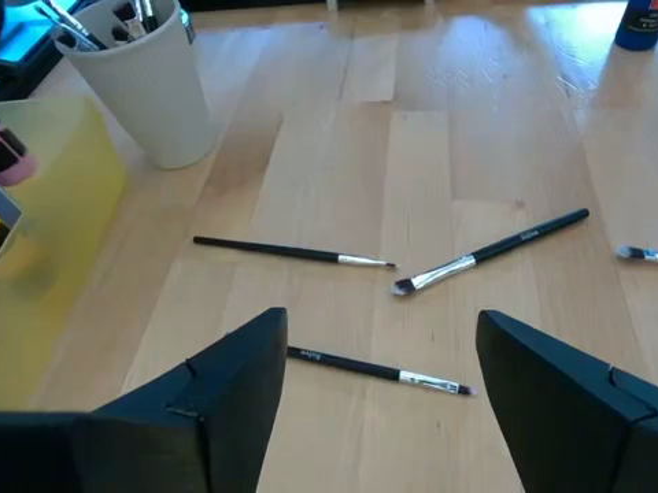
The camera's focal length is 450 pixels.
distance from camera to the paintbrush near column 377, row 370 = 23.6 centimetres
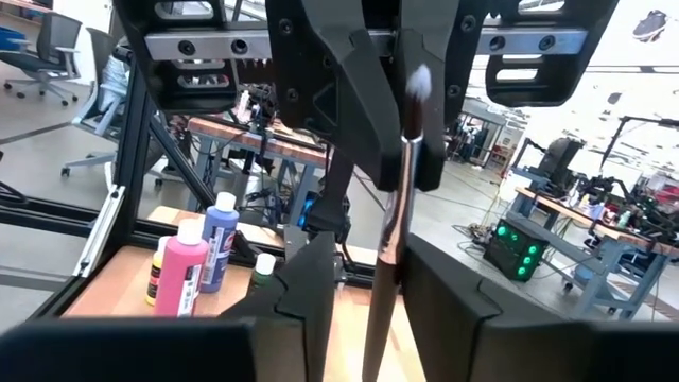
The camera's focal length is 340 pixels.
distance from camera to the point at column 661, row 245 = 285.8 centimetres
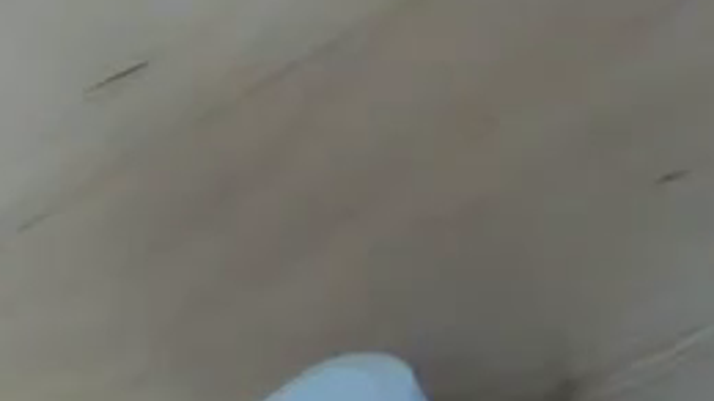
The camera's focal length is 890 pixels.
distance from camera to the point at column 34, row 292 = 10.5 centimetres
